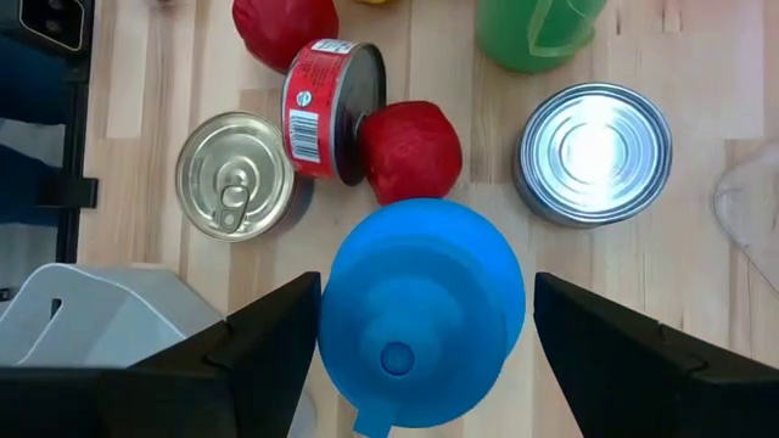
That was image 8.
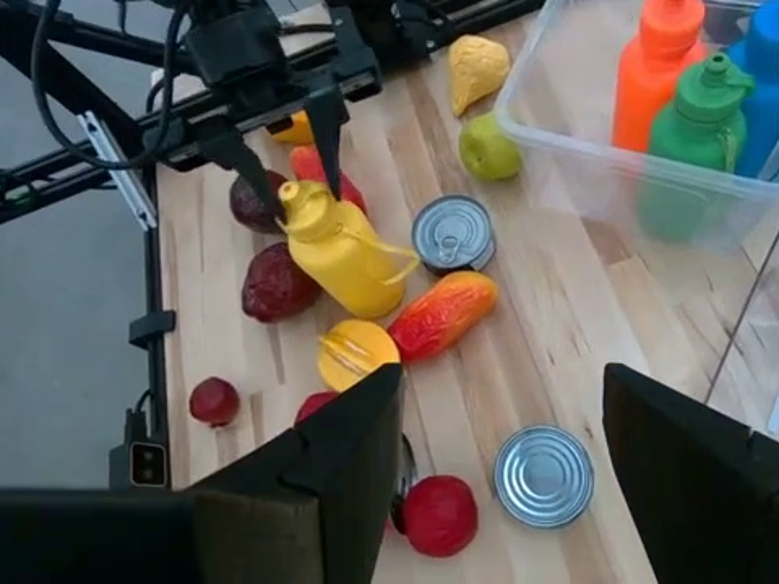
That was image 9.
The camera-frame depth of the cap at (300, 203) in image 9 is 406 mm.
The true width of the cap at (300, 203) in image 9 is 34 mm.
